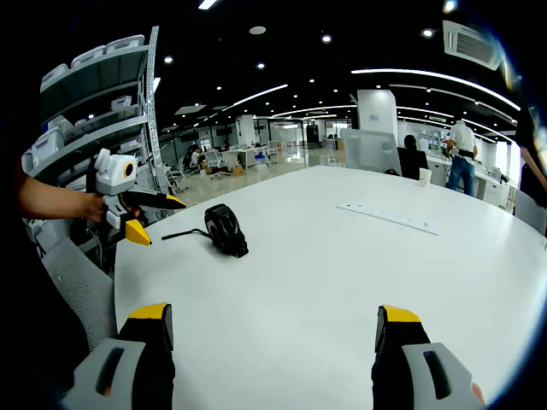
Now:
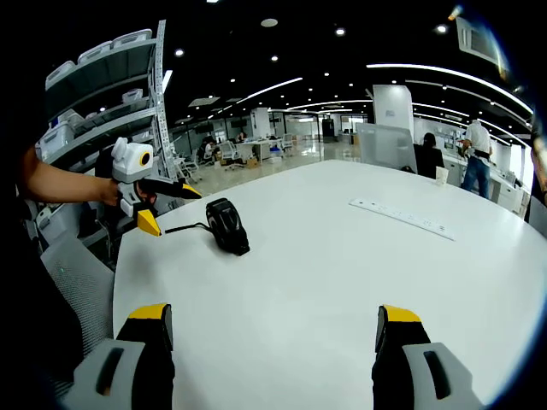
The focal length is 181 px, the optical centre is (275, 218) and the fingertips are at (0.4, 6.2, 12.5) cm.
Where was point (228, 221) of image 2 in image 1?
[228, 225]
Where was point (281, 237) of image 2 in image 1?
[277, 239]
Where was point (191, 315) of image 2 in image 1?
[189, 318]
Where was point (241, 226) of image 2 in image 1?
[239, 230]
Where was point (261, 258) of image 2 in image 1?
[259, 261]
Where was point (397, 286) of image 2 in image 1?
[389, 285]
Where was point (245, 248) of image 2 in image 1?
[244, 250]
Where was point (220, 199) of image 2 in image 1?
[219, 205]
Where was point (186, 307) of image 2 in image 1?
[185, 310]
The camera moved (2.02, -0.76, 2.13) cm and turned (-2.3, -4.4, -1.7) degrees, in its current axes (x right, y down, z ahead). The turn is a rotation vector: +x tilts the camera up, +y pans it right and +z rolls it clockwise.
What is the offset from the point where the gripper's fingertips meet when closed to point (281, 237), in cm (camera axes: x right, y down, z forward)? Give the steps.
Match in image 1: (277, 239)
Lens distortion: small
Corrected for the turn = (277, 239) rotated by (2.3, 4.4, 1.7) degrees = (290, 232)
Shift in x = 290 - 281 = 9 px, too small to triangulate
Estimated depth ≈ 34.4 cm
Right of the camera = (x - centre x) · depth / focal length = (281 - 275) · 34.4 / 181 = 1.1 cm
Down from the camera = (y - centre y) · depth / focal length = (237 - 218) · 34.4 / 181 = 3.6 cm
From the fingertips = (right, down, depth) - fingertips = (1.1, 3.6, 34.4) - (0.4, 6.2, 12.5) = (0.7, -2.6, 21.9) cm
Would the fingertips close on that exact spot? no
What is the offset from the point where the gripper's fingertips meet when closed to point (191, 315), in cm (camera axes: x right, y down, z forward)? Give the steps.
Match in image 1: (189, 318)
Lens distortion: too large to triangulate
Estimated depth ≈ 19.1 cm
Right of the camera ≈ -10.9 cm
Down from the camera ≈ 12.5 cm
From the fingertips = (right, down, depth) - fingertips = (-10.9, 12.5, 19.1) - (0.4, 6.2, 12.5) = (-11.3, 6.3, 6.6) cm
Would the fingertips close on that exact spot? no
